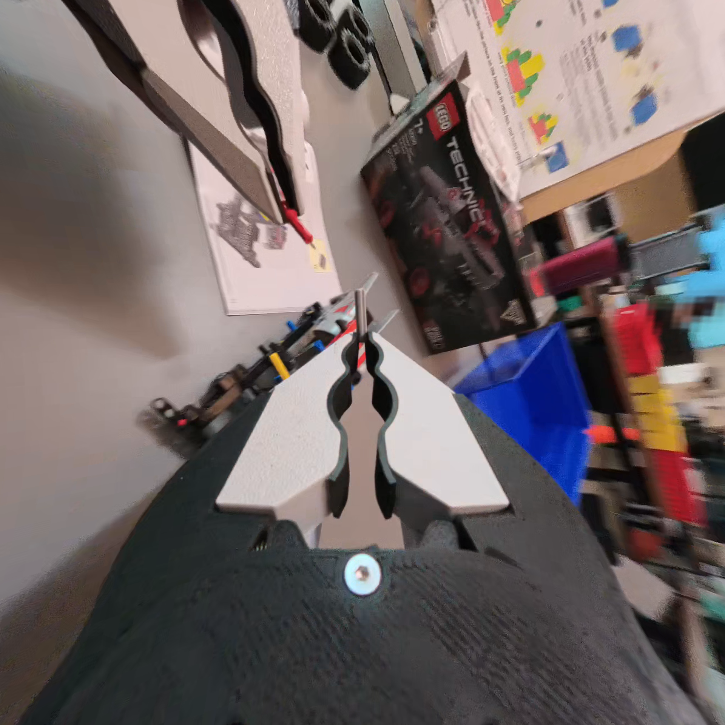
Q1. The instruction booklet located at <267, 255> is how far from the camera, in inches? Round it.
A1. 11 in or so.

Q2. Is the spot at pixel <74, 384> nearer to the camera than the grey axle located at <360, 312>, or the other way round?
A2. the grey axle located at <360, 312>

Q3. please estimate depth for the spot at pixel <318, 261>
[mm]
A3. I'd estimate 318 mm.

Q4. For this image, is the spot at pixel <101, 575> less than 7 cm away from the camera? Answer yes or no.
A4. no

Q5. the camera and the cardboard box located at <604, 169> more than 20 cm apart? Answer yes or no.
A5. yes

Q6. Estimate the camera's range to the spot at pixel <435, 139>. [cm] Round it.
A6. 33 cm from the camera.

